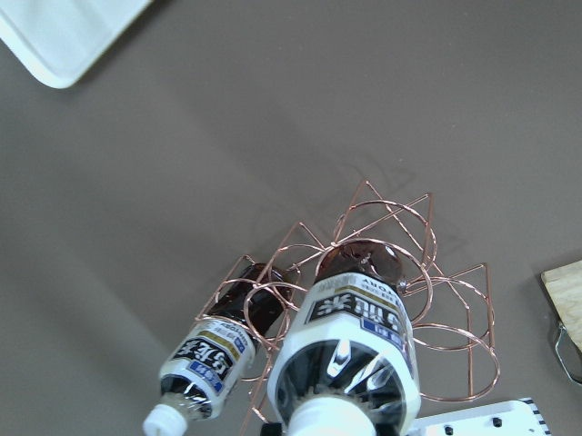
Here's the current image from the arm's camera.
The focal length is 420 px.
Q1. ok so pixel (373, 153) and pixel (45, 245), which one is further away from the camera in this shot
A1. pixel (45, 245)

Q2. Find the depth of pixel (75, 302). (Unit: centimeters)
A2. ~57.2 centimeters

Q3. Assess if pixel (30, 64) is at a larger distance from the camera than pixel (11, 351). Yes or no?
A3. no

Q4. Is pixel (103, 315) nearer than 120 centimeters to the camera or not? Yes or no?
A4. yes

